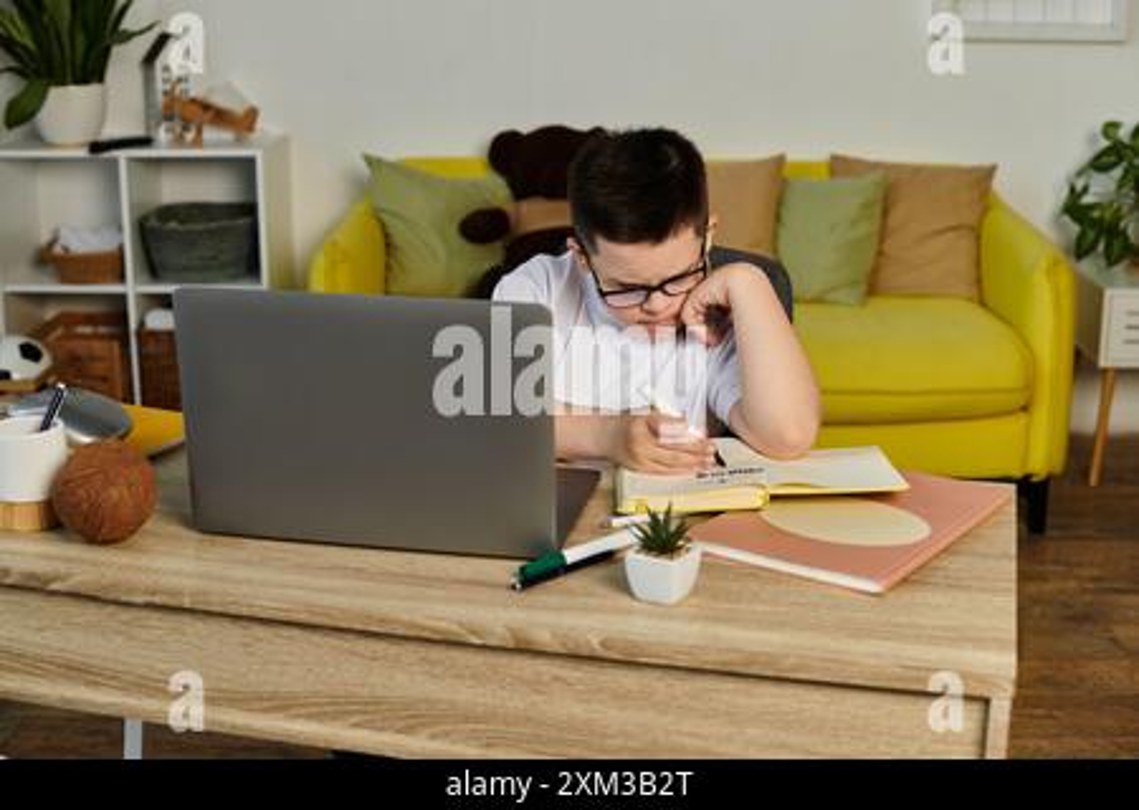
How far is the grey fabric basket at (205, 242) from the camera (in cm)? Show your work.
Opposite edges: (139, 240), (257, 240)
Physical size ≈ 31.8 cm
Apparent size = 257 − 139 = 118 px
Focal length ≈ 1570 px
Depth = focal length × physical size / apparent size = 1570 × 31.8 / 118 = 423.1 cm
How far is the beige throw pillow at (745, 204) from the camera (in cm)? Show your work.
Opposite edges: (769, 156), (769, 254)
Physical size ≈ 25.5 cm
Apparent size = 254 − 156 = 98 px
Depth = focal length × physical size / apparent size = 1570 × 25.5 / 98 = 408.5 cm
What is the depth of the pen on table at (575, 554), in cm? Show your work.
Opposite edges: (512, 581), (636, 532)
Physical size ≈ 13.0 cm
Apparent size = √((636 − 512)² + (581 − 532)²) = 133 px
Depth = focal length × physical size / apparent size = 1570 × 13.0 / 133 = 153.5 cm
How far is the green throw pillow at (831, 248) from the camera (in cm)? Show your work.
Opposite edges: (832, 176), (832, 304)
Physical size ≈ 32.7 cm
Apparent size = 304 − 176 = 128 px
Depth = focal length × physical size / apparent size = 1570 × 32.7 / 128 = 401.1 cm
